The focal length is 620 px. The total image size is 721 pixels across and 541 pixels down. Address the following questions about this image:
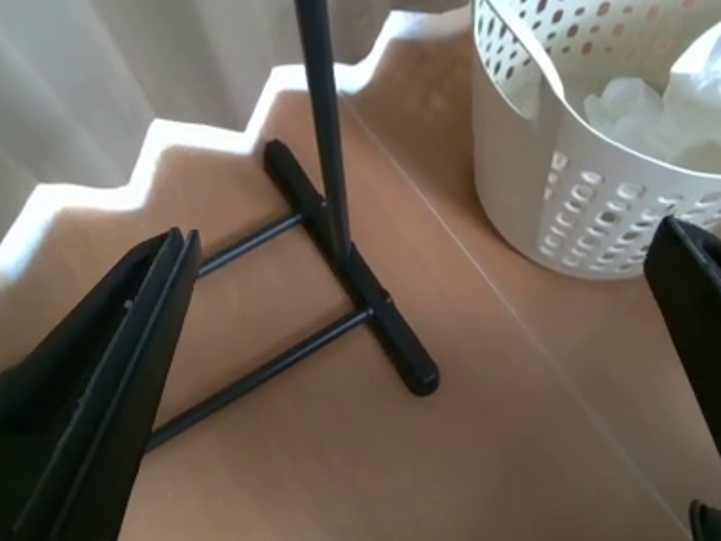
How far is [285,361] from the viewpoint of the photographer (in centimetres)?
77.2

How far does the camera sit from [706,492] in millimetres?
708

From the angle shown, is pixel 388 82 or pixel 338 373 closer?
pixel 338 373

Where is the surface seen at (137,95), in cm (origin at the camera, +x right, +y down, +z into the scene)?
(-29.4, -23.1, 83.0)

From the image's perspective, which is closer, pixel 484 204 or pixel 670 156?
pixel 670 156

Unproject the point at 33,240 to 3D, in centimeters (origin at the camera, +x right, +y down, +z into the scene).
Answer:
(-44.9, -4.2, 86.5)

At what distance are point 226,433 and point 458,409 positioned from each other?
0.921 feet

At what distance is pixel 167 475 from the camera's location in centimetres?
73.9

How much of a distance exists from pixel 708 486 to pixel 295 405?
1.619 ft

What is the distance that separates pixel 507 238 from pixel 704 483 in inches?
14.62

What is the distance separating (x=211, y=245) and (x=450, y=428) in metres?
0.397

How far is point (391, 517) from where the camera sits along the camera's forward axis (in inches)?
28.05

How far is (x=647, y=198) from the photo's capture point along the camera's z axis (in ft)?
1.837

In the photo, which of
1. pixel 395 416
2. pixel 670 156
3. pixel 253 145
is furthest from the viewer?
pixel 253 145

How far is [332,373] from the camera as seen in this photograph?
30.79 inches

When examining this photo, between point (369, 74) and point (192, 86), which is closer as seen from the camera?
point (192, 86)

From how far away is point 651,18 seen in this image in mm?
807

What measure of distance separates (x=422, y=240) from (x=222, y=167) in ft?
1.004

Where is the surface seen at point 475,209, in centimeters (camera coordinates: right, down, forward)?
(15.9, -8.6, 86.8)

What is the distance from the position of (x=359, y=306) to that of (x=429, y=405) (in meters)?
0.152

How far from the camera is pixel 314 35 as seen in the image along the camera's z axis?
0.452m

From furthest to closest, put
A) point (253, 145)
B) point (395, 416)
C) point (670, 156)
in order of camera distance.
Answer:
point (253, 145) → point (395, 416) → point (670, 156)

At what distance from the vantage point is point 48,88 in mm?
684
